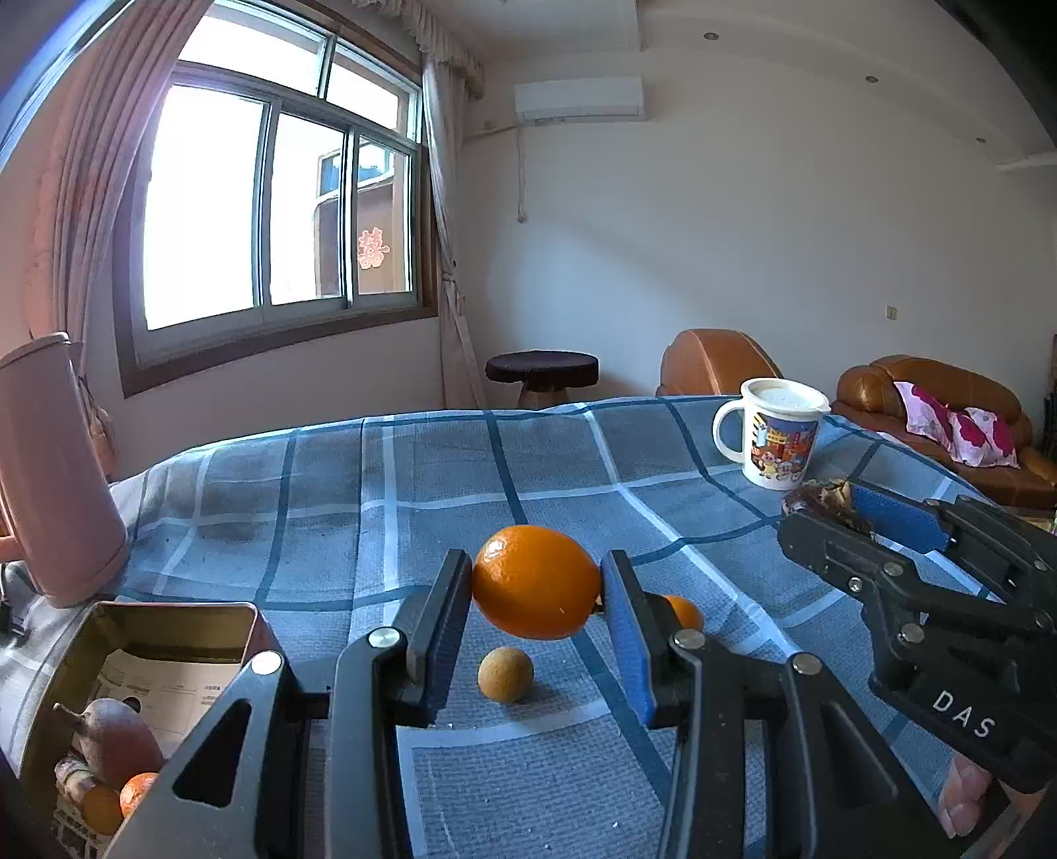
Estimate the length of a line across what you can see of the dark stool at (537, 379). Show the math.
Physical span ≈ 53.0 cm
Edges: (500, 383), (599, 373)
Span in the image = √((599 - 500)² + (383 - 373)²) = 100 px
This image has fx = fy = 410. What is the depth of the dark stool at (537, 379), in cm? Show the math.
Distance = focal length × physical span / span in the image = 410 × 53.0 / 100 = 217.3 cm
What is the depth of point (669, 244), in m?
2.099
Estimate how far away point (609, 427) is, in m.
0.417
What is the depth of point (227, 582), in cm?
23.4
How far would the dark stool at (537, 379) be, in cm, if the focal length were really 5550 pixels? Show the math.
Distance = focal length × physical span / span in the image = 5550 × 53.0 / 100 = 2941.5 cm
